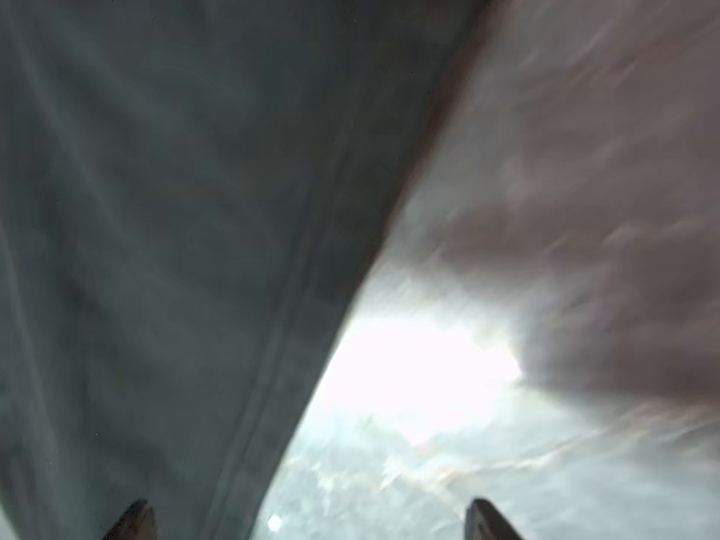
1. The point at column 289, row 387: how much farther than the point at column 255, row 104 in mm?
30
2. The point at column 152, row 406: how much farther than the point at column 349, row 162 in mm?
53
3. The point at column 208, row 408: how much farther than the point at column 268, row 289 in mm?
24
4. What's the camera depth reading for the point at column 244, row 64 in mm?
125
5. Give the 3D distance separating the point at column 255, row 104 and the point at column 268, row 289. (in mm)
52
